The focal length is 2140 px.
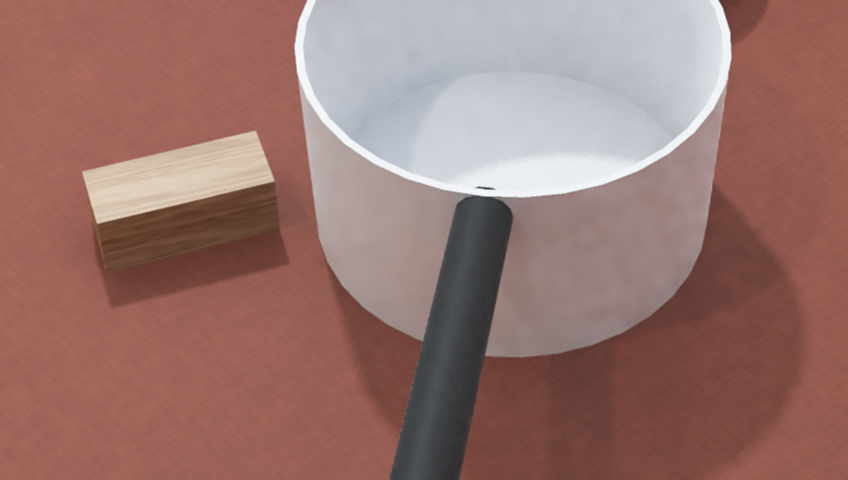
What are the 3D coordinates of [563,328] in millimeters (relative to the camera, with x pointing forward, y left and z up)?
(839, -55, -35)

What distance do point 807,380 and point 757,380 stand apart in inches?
0.77

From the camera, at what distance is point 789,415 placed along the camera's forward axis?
82.6 centimetres

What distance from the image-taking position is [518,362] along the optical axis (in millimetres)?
848

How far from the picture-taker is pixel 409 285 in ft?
2.73

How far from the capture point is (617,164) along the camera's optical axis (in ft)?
3.00

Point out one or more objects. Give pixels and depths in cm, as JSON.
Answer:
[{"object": "block", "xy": [181, 200], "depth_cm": 87.1}]

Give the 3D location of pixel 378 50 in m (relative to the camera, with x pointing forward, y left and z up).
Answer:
(0.917, 0.020, 0.081)

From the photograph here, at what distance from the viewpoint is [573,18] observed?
0.93m

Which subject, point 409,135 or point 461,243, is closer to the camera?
point 461,243

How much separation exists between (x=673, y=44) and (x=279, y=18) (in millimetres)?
197

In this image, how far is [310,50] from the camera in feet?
2.81

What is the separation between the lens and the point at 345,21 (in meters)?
0.89

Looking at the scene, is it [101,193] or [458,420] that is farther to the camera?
[101,193]

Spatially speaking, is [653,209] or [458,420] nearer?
[458,420]

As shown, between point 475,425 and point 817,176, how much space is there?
0.649ft

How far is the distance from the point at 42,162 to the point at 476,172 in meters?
0.19

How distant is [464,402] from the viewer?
0.69 metres
